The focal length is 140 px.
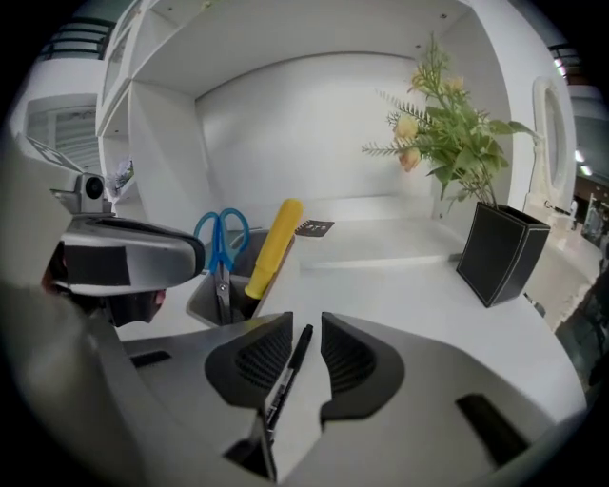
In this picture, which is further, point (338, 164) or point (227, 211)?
point (338, 164)

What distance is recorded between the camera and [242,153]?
0.375m

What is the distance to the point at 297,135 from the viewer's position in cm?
33.8

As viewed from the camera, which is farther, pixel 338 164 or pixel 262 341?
pixel 338 164

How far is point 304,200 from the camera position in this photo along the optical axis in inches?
16.51

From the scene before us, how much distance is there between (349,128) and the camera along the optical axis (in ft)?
1.029

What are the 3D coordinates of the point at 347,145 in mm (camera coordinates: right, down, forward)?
(108, -265, 335)

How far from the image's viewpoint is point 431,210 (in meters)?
0.349

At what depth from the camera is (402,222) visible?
35.3 cm

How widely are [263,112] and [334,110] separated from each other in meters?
0.198

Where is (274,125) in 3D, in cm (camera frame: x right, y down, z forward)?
(-9.2, -33.1, 32.9)

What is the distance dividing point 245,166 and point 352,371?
0.503m

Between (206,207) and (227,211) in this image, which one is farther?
(206,207)

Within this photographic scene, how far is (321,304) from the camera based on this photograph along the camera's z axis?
0.180 m

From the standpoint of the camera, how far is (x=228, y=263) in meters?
0.147

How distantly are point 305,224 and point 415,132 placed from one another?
31.0 cm

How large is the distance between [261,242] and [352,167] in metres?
0.326

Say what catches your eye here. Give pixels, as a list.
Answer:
- black pot (500,251)
- black pen (288,378)
- plant (447,134)
